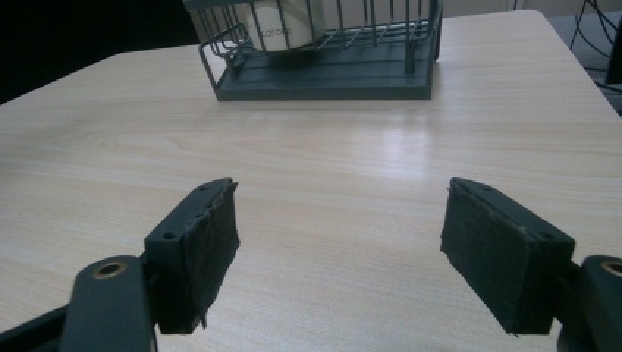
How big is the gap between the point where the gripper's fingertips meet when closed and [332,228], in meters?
0.076

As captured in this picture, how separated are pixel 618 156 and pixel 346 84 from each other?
0.664 feet

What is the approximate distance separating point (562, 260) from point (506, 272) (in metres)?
0.011

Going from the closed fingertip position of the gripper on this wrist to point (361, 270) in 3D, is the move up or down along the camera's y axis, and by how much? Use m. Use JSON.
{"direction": "down", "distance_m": 0.041}

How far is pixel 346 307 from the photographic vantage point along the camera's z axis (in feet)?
0.475

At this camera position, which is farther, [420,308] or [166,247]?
[420,308]

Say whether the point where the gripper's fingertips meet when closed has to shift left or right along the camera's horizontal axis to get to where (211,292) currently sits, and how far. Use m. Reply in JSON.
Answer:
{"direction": "left", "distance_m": 0.033}

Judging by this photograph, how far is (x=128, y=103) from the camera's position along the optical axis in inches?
16.42

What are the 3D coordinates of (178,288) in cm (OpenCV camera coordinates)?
(-2.7, 2.3, 6.6)

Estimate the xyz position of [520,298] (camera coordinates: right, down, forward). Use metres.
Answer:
(0.046, 0.027, 0.070)

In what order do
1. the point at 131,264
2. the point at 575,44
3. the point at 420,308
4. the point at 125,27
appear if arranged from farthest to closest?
the point at 575,44
the point at 125,27
the point at 420,308
the point at 131,264

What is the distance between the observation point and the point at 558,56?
301mm

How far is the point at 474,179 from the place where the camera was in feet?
0.636

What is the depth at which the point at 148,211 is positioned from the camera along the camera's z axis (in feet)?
0.743

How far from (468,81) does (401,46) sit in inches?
2.93

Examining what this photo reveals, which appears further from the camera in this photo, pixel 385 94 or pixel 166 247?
pixel 385 94

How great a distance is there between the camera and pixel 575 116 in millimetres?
224

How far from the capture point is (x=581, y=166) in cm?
18.6

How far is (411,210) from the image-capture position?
18.3 cm

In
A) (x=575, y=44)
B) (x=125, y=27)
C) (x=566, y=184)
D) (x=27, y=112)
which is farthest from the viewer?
(x=575, y=44)

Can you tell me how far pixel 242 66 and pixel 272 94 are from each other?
67 millimetres

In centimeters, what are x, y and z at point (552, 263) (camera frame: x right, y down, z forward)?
(5.1, 1.8, 6.6)

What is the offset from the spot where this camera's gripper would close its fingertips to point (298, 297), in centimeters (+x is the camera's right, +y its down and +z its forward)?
(-1.5, 5.2, 4.1)

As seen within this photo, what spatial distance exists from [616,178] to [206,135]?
299mm

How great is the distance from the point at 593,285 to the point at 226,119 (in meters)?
0.309

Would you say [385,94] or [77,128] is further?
[77,128]

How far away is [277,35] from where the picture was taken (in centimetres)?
33.1
